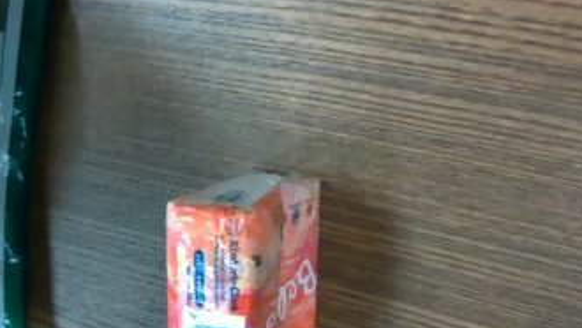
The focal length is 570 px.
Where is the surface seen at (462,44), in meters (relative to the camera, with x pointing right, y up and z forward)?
(0.049, 0.034, 0.160)

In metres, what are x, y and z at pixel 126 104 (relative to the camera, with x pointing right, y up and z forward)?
(-0.058, 0.021, 0.202)

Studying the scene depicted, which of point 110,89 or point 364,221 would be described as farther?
point 110,89

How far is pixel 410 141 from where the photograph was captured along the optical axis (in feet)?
0.556

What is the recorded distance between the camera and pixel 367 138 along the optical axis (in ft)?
0.571

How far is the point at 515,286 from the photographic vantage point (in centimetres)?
16.5

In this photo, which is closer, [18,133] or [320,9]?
[320,9]

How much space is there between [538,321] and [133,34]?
15.9 centimetres

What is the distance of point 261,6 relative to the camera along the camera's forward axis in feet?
0.588

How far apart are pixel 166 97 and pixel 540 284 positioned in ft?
0.433

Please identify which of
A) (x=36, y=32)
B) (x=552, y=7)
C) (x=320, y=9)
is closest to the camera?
(x=552, y=7)

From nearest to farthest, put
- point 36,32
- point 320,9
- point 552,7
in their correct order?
point 552,7 → point 320,9 → point 36,32

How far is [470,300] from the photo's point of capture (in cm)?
17.0

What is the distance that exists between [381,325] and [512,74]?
0.283ft

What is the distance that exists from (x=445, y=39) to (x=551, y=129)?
38 mm

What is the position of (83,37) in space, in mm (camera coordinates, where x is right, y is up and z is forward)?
(-73, 45, 204)

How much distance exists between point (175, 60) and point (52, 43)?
0.169 ft

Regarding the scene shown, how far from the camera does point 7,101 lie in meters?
0.204

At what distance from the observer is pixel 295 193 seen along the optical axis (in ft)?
0.537

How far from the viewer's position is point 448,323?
6.84 inches

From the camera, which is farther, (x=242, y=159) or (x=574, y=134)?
(x=242, y=159)

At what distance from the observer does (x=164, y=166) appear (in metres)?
0.200
